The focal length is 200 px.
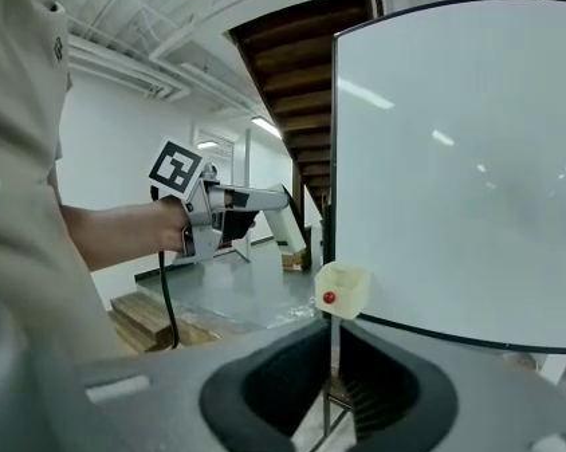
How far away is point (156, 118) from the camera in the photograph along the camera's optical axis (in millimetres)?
2327

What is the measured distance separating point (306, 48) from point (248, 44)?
56.7cm

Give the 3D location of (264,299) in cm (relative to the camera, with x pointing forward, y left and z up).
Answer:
(181.7, 17.8, -66.5)

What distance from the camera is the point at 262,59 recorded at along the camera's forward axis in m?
1.694

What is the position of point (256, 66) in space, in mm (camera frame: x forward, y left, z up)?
(1749, 337, 1579)

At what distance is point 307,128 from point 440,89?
84.60 inches

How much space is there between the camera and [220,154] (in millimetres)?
3699

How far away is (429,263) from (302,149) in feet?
8.642

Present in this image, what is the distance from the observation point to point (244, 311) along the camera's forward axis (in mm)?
1618

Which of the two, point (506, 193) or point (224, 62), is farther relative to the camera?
point (224, 62)

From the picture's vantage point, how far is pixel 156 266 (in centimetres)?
249.7

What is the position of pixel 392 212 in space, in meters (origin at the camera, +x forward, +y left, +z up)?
(0.440, -0.262, 0.032)

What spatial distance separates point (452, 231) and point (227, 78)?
2.952m

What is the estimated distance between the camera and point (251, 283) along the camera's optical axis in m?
2.213

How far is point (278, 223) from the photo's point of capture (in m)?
0.316

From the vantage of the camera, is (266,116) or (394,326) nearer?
(394,326)

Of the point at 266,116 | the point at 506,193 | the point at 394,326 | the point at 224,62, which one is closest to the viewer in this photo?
the point at 506,193

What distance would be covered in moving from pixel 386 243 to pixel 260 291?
1.715 meters

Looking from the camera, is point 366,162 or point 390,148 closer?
point 390,148

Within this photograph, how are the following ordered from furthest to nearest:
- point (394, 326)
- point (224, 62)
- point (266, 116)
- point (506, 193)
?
point (266, 116)
point (224, 62)
point (394, 326)
point (506, 193)

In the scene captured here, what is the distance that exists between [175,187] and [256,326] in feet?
4.482

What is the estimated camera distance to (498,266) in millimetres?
266

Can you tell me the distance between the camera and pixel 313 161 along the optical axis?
9.318 feet
